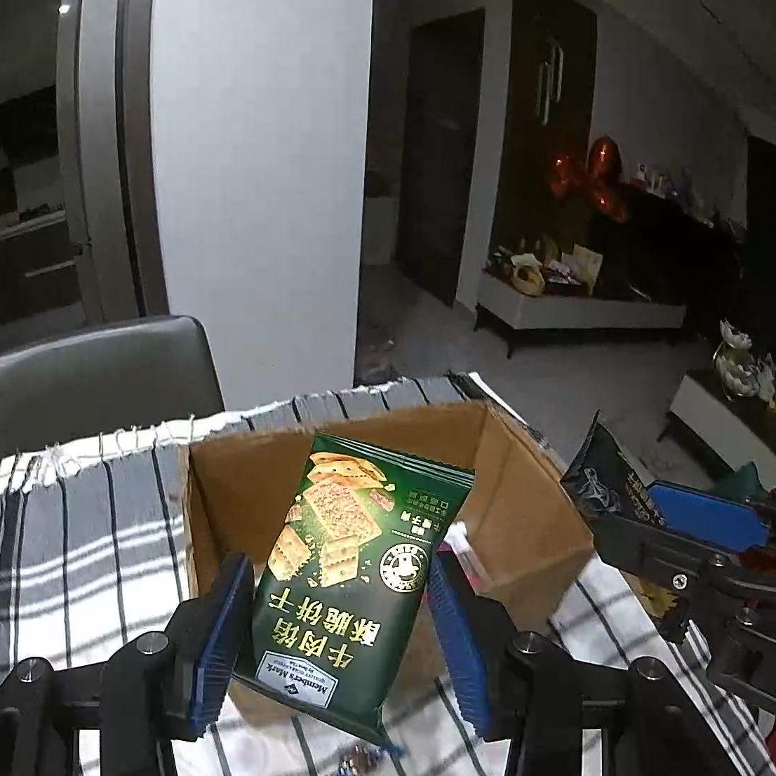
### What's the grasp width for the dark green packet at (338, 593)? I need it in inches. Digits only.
1.7

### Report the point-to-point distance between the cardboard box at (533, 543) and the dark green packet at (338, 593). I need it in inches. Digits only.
9.2

